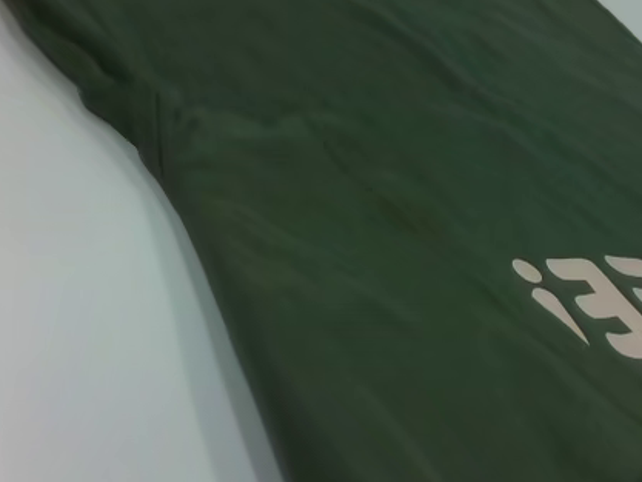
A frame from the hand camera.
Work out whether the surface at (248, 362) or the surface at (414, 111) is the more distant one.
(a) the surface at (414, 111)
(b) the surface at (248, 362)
(a) the surface at (414, 111)
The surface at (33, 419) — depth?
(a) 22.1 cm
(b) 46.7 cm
(a) 22.1 cm
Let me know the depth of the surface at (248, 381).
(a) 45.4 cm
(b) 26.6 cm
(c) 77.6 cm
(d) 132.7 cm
(b) 26.6 cm
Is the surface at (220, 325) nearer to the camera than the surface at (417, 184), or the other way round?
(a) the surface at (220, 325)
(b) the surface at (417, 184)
(a) the surface at (220, 325)
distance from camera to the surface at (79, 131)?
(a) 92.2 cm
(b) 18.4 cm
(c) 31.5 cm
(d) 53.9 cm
(c) 31.5 cm
